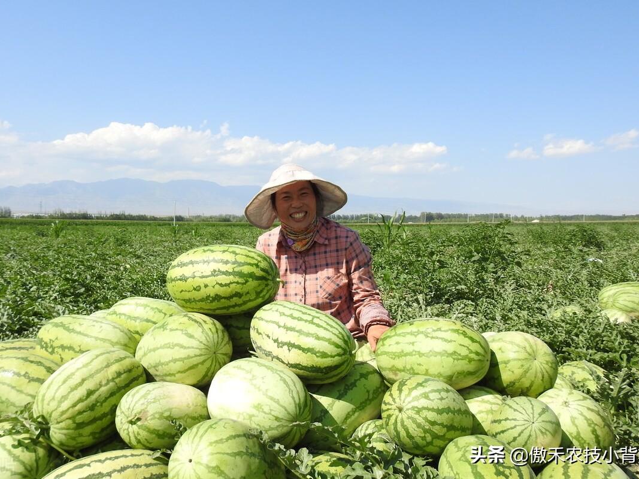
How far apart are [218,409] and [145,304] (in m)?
1.09

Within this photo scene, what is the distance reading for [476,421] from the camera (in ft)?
6.85

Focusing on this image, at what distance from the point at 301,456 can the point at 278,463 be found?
0.15 metres

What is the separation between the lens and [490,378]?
7.89 ft

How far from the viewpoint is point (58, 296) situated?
6157 millimetres

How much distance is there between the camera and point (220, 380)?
1955 millimetres

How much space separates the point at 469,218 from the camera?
79369 mm

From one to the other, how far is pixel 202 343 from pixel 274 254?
182 centimetres

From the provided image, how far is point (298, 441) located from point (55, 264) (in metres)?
9.26

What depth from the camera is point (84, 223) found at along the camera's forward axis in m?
52.4

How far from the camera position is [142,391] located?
187cm

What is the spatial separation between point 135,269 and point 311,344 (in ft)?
24.2

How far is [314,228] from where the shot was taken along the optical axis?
3.74 m

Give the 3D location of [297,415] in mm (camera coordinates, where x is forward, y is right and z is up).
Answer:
(1844, -94, -765)

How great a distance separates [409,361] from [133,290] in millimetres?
5746

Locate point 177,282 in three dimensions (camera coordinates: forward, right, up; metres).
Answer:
(2.43, -0.82, -0.25)

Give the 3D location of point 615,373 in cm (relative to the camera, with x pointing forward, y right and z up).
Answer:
(311, 214, -97)

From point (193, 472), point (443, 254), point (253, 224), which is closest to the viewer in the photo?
point (193, 472)

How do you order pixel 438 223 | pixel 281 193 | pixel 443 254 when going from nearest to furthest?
pixel 281 193, pixel 443 254, pixel 438 223

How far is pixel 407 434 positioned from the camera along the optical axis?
75.2 inches

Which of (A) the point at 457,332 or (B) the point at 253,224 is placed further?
(B) the point at 253,224

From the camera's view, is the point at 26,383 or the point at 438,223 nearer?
the point at 26,383

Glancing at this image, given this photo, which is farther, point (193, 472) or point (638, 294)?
point (638, 294)
